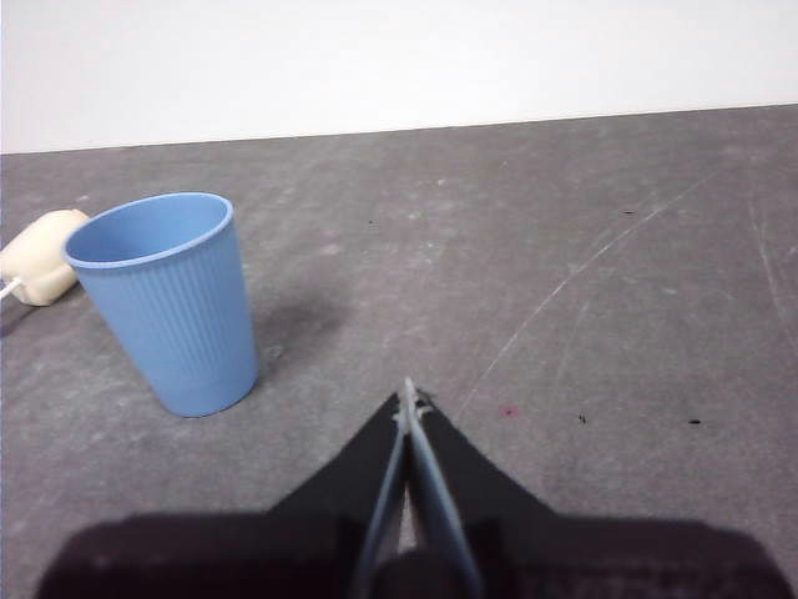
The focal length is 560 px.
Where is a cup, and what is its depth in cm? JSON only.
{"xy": [156, 261], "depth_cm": 25.4}
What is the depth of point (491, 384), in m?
0.311
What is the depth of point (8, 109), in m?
0.797
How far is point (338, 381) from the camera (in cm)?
33.0
